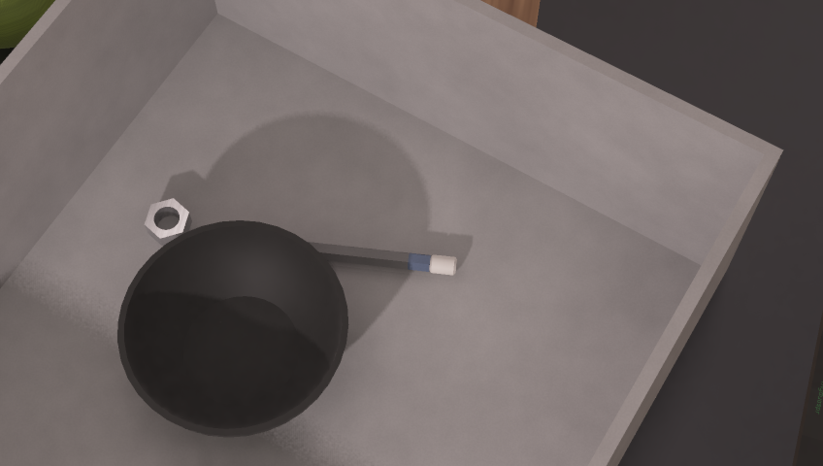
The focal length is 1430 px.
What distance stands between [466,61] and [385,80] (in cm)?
7.0

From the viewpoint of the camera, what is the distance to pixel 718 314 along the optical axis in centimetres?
68.3

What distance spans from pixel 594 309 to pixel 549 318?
22 millimetres

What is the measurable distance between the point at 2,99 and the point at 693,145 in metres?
0.294

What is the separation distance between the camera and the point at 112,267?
27.21 inches

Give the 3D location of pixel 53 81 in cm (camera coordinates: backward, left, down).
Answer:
(-63.7, 15.9, -6.8)

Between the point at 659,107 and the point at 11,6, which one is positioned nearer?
the point at 659,107

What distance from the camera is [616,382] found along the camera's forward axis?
664mm

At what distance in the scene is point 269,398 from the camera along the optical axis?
657 millimetres

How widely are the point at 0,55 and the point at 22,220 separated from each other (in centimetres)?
11.9

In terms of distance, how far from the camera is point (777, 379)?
66.9 centimetres

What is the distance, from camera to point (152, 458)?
0.650 metres

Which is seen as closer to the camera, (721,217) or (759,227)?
(721,217)

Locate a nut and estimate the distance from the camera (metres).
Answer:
[162,213], 0.698 metres

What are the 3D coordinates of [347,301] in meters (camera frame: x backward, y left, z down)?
(-0.683, 0.030, 0.033)

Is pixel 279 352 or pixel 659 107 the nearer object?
pixel 659 107

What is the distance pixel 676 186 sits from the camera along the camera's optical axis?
642 millimetres

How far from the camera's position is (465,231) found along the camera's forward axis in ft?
2.291
